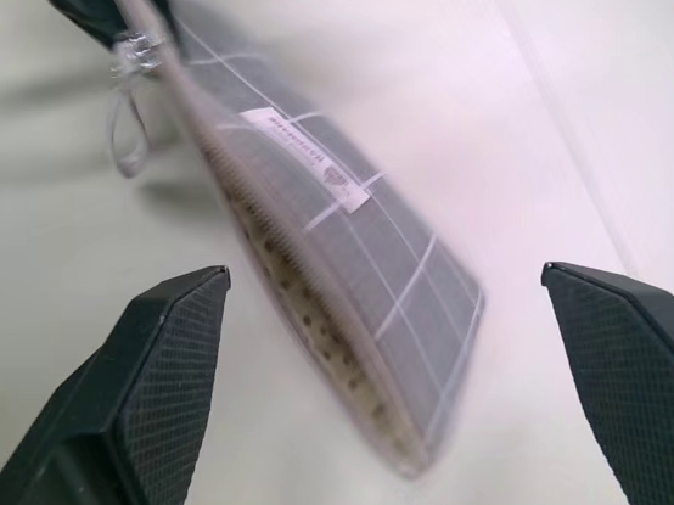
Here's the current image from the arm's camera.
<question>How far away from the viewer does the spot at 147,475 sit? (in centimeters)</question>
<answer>6.4cm or so.</answer>
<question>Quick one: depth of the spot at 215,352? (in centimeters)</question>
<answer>Estimated at 9.6cm.</answer>
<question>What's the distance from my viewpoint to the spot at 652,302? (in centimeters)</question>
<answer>Depth: 7.2cm.</answer>
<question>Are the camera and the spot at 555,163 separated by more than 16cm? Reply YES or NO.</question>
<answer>YES</answer>
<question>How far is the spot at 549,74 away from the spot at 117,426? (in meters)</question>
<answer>Around 0.378m.</answer>
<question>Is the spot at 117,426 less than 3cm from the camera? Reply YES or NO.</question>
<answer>NO</answer>
